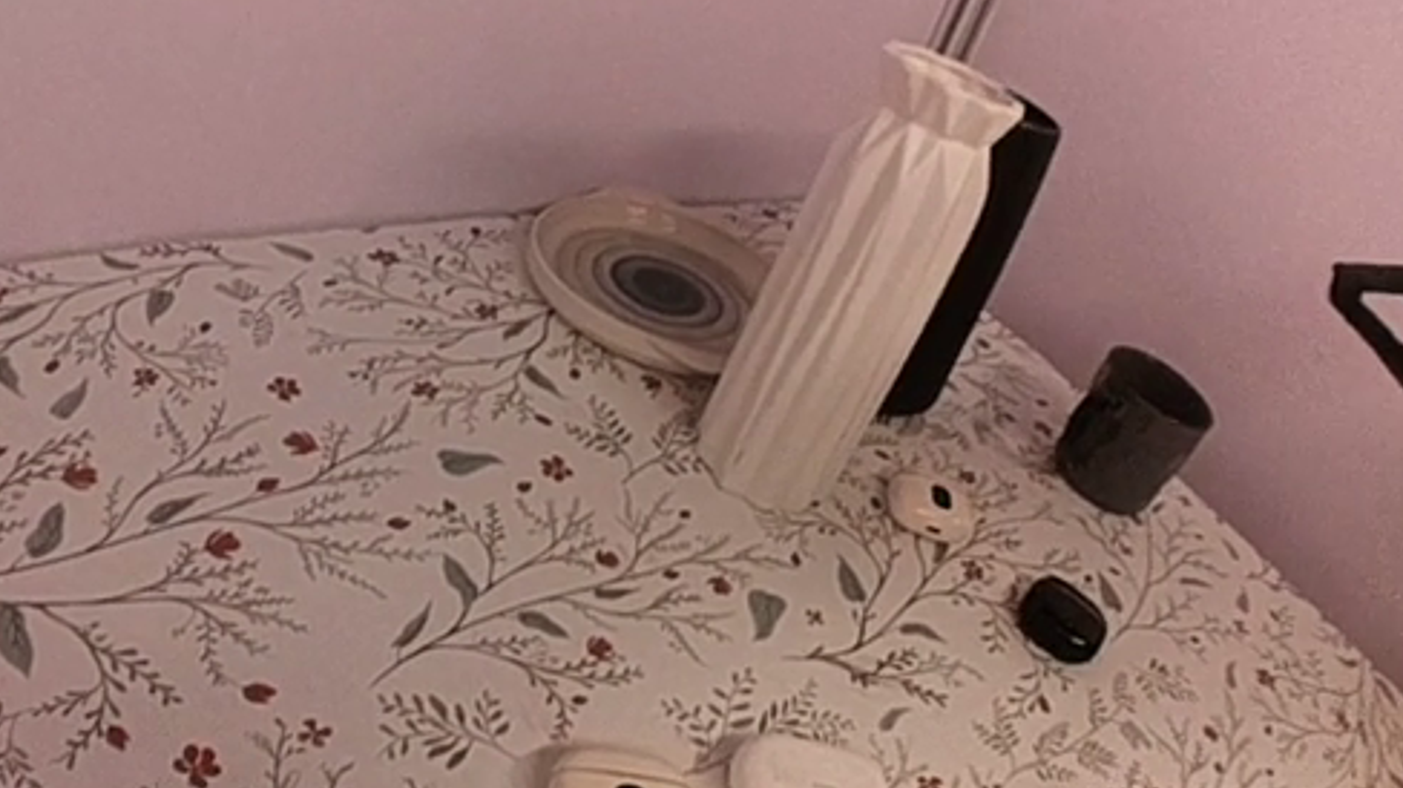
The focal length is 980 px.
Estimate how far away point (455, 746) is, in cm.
34.6
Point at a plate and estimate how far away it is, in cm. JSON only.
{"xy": [631, 268], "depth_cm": 65.1}
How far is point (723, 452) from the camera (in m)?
0.513
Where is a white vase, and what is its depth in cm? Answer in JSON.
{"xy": [886, 220], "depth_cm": 41.5}
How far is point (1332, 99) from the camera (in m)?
0.598
